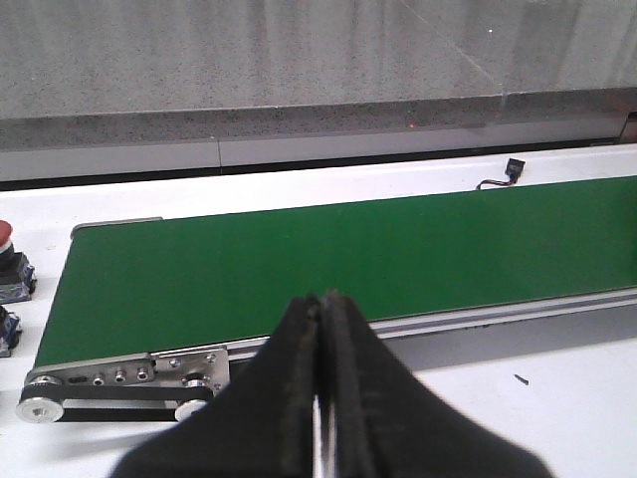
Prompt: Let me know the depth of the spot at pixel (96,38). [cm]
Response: Looks like 74.9 centimeters.

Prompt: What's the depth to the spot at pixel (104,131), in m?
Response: It's roughly 0.573 meters from the lens.

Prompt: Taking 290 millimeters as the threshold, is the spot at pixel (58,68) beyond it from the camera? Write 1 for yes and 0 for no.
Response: 1

